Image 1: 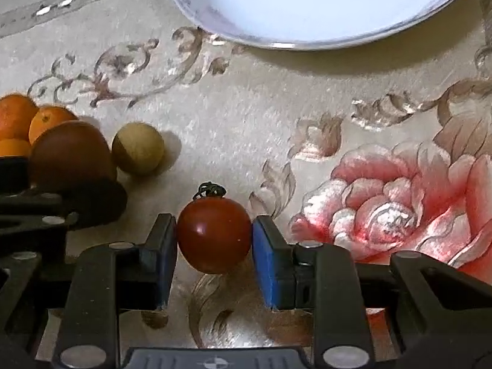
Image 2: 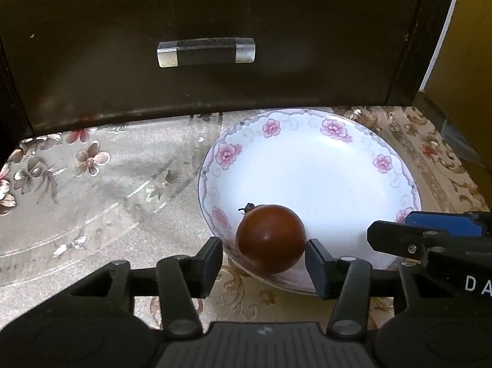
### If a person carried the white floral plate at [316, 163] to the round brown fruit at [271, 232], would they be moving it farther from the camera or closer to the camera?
closer

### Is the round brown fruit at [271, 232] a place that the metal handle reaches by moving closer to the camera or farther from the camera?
closer

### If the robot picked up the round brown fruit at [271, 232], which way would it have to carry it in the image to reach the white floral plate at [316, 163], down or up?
up

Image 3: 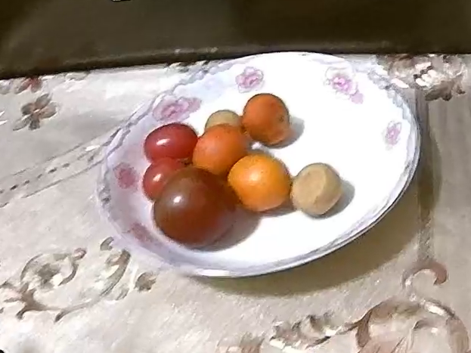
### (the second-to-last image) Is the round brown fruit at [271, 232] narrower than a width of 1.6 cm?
no

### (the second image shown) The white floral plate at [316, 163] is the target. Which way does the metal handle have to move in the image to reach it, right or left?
right

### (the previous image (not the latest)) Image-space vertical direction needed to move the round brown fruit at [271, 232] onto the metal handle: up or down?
up

